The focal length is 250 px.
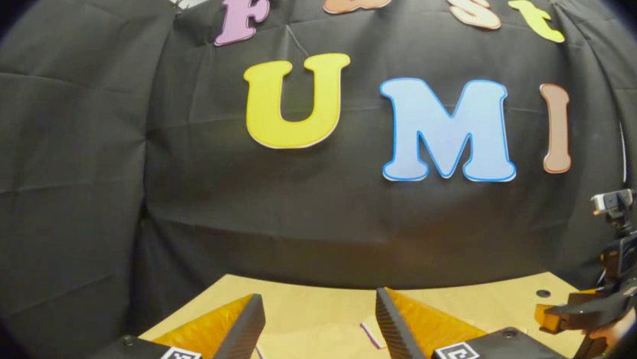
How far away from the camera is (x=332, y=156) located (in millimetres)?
705

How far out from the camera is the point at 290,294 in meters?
0.641

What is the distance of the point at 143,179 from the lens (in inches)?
34.00

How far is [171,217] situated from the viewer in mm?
823

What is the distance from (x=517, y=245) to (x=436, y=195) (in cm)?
37.0

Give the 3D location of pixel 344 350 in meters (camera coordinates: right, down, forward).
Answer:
(0.054, 0.403, 0.389)

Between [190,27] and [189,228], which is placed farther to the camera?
[190,27]

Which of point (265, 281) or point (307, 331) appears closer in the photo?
point (307, 331)

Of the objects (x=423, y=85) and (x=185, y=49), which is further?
(x=185, y=49)

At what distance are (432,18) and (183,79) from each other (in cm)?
101.6

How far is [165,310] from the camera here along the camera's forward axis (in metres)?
0.824

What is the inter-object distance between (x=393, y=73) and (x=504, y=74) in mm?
385

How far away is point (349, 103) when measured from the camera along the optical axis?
2.306 ft

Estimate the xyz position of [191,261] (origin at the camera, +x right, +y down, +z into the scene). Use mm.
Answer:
(-493, 355, 808)

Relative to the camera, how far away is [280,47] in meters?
0.790

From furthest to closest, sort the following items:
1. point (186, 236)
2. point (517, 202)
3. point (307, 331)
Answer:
point (186, 236) > point (517, 202) > point (307, 331)

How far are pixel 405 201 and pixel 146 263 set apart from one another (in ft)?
3.504

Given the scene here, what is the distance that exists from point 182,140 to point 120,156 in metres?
0.297

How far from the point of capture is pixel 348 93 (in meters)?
0.707

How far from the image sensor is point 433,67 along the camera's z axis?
62.4 cm

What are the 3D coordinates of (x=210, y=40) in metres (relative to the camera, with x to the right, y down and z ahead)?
(-0.487, -0.718, 0.862)

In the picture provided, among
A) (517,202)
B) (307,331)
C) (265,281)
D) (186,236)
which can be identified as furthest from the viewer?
(186,236)

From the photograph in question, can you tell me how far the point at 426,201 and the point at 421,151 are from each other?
6.10 inches
